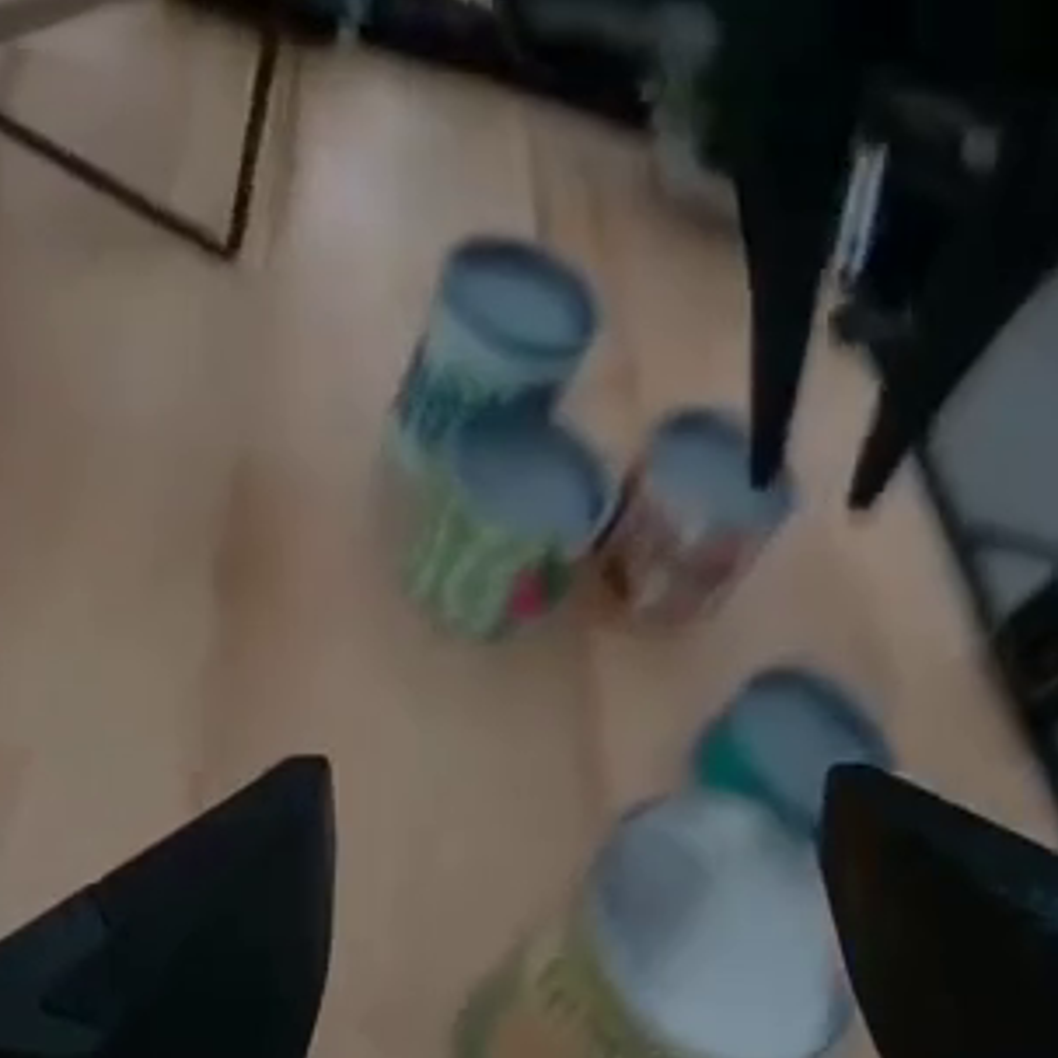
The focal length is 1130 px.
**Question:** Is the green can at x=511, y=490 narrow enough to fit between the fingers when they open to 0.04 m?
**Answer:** Nope.

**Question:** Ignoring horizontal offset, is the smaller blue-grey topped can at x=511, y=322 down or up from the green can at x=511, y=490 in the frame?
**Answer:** Up.

